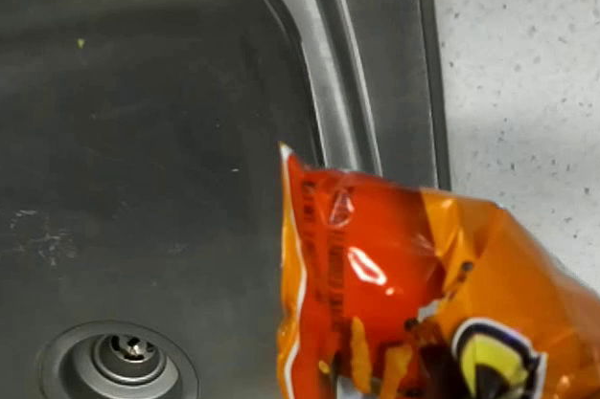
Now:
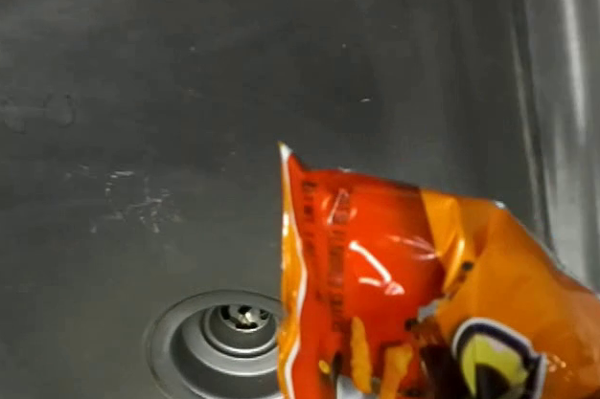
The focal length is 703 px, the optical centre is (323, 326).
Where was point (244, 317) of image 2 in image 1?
[133, 349]
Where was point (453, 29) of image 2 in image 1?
[304, 121]
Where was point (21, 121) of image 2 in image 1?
out of view
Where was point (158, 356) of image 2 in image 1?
[48, 377]
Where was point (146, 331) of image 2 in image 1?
[39, 353]
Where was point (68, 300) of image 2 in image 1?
out of view
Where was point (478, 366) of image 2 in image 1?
moved
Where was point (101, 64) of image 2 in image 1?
[14, 121]
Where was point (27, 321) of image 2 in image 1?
out of view
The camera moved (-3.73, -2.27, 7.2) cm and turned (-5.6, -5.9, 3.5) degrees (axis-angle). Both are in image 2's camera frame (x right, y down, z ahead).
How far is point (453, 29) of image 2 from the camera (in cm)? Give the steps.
In image 1: (304, 121)
Lens distortion: small
With the camera's turn undone = (304, 121) rotated by (5.6, 5.9, -3.5) degrees = (362, 43)
Shift in x = 362 - 453 = -91 px
Pixels from centre = 362 - 323 = 39 px
Depth = (focal length * move right - pixels from centre * move ahead) / shift = (703 * (-3.73) - 39 * 7.2) / (-91) = (-2622.19 - 280.8) / (-91) = -2902.99 / (-91) = 31.9 cm
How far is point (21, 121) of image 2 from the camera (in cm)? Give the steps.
In image 1: out of view, so can't triangulate
Depth: about 34.3 cm
